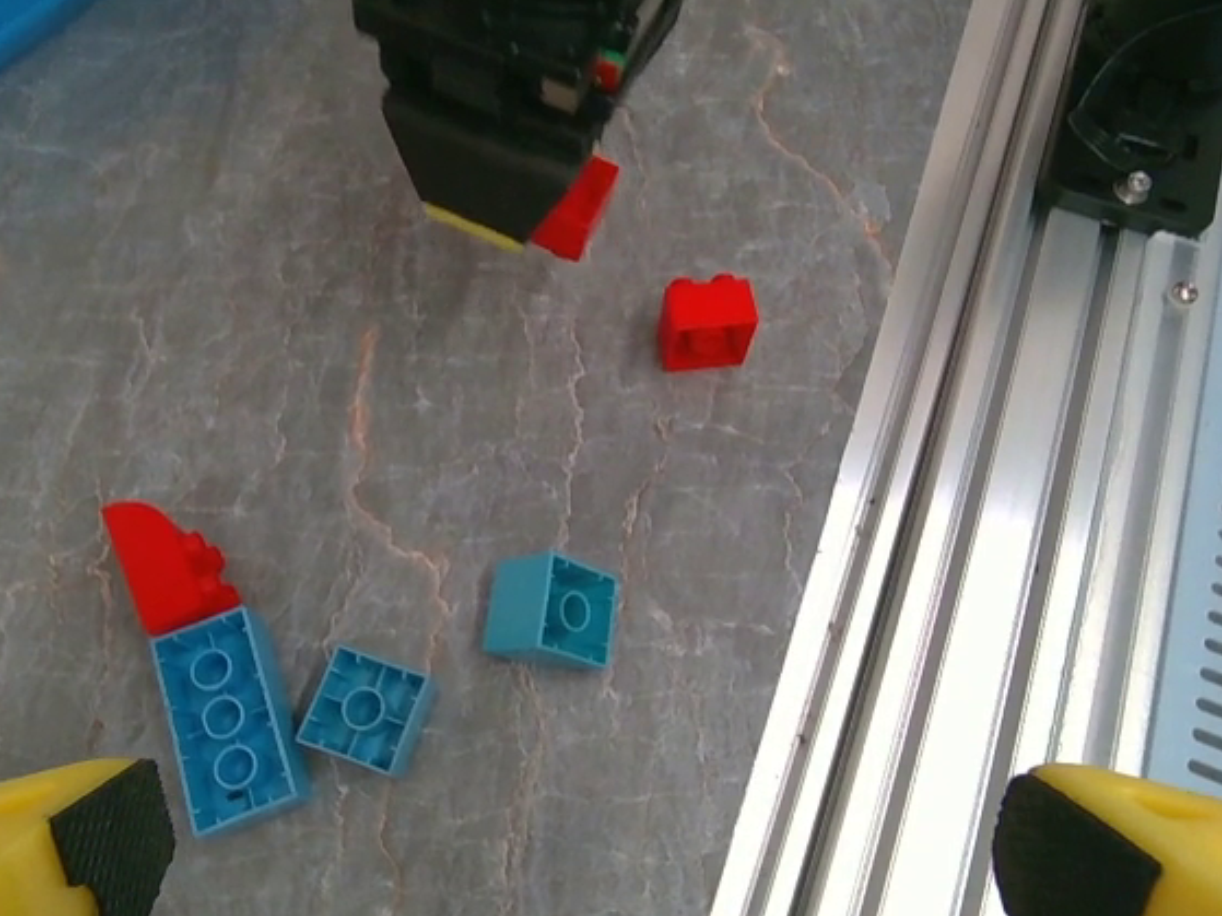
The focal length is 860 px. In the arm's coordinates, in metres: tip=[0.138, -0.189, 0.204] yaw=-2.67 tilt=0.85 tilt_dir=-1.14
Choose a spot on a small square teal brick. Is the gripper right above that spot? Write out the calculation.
Small square teal brick: pixel (551, 611)
Where the gripper would land: (568, 832)
Gap right in the picture ≈ -0.005 m
Gap up in the picture ≈ 0.067 m
Picture right, in the arm's axes = (cos(yaw), sin(yaw)) = (cos(-2.67), sin(-2.67)) = (-0.891, -0.454)
Picture up, in the arm's axes = (-sin(yaw), cos(yaw)) = (0.454, -0.891)
Move = gap right × picture right + gap up × picture up = -0.005 × (-0.891, -0.454) + 0.067 × (0.454, -0.891) = (0.035, -0.057) m
Target = tip + move = (0.138, -0.189) + (0.035, -0.057) = (0.173, -0.246) m
Length of the move = √(0.035² + (-0.057)²) = 0.067 m
Lined up (within 0.02 m)? 0.067 ≥ 0.02, so no
